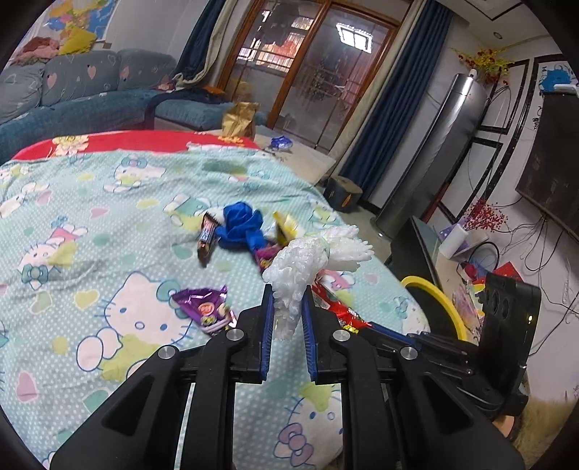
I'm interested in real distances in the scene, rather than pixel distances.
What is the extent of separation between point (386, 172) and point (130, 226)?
2.28m

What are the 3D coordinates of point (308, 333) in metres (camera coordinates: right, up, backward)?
(0.008, -0.037, -0.081)

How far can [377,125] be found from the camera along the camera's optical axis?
176.7 centimetres

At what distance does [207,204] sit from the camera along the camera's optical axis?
319 mm

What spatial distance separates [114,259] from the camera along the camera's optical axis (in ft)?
0.60

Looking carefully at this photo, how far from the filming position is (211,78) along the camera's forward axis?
2038 mm

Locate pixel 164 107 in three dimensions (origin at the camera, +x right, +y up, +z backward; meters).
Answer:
(-1.049, 1.106, -1.442)

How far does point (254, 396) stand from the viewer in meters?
0.15

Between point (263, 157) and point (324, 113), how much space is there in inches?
80.37

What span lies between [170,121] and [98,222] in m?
1.72

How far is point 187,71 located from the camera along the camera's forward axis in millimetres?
1762

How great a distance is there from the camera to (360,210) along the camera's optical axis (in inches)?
85.47

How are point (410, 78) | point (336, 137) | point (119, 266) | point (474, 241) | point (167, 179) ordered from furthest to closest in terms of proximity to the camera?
point (336, 137) > point (410, 78) > point (474, 241) > point (167, 179) > point (119, 266)

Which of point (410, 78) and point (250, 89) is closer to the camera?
point (410, 78)

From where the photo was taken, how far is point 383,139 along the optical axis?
1.80m

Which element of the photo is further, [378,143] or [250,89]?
[250,89]

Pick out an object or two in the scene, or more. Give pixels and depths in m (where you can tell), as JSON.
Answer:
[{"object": "yellow hoop", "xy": [434, 293]}, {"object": "white foam fruit net", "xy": [311, 260]}, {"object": "hello kitty sheet", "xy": [90, 216]}, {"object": "yellow wrapper", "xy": [285, 224], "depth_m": 0.245}, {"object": "brown snack bar wrapper", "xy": [207, 235], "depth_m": 0.260}, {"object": "crumpled blue bag", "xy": [240, 225], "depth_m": 0.267}]

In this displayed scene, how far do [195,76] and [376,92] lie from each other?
6.250ft
